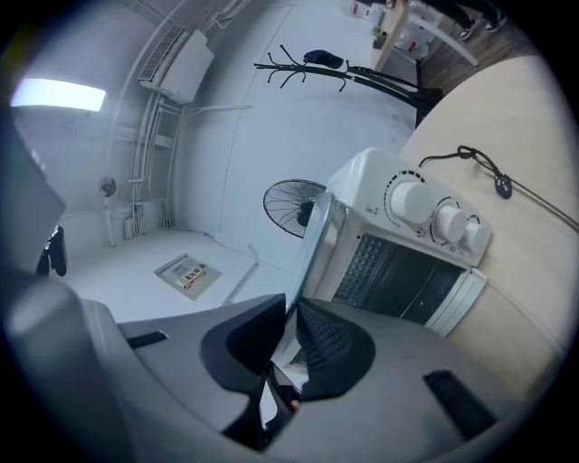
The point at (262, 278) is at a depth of 1.46 metres.
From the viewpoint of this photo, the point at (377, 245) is 0.35 metres away.
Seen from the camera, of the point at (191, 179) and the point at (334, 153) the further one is the point at (191, 179).
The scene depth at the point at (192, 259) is 1.36 metres.
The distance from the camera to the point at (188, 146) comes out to 1.47 metres.
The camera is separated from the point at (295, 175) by 1.41 metres.
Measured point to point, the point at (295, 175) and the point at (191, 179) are 1.44 metres apart.
